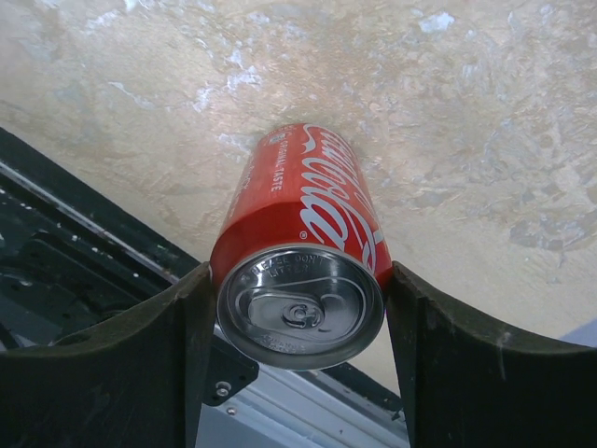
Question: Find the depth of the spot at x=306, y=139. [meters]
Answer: approximately 0.182 meters

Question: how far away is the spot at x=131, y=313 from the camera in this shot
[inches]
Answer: approximately 3.7 inches

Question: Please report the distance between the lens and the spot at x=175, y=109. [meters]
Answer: approximately 0.207 meters

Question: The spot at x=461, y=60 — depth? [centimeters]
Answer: approximately 18.7 centimeters

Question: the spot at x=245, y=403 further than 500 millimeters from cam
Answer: no

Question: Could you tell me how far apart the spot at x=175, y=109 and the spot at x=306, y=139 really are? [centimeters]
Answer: approximately 8.1 centimeters

